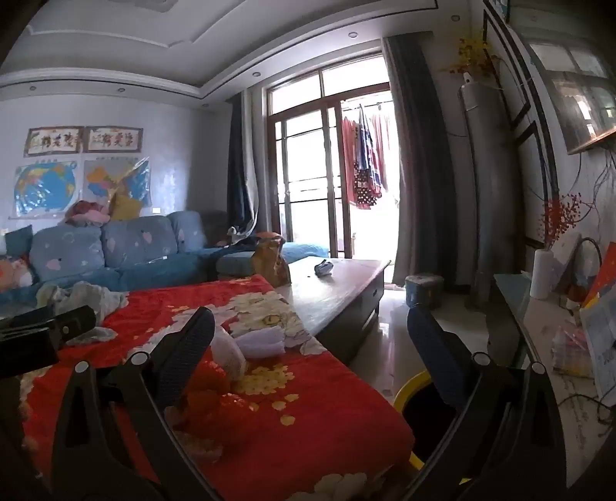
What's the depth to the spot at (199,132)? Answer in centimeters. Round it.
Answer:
311 centimetres
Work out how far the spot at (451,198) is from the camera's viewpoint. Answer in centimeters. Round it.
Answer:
170 centimetres
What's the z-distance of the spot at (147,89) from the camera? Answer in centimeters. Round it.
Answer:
203 centimetres
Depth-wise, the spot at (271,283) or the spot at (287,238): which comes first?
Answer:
the spot at (271,283)
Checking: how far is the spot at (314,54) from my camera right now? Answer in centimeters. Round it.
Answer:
209 centimetres
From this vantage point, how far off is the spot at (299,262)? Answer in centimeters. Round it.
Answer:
179 centimetres
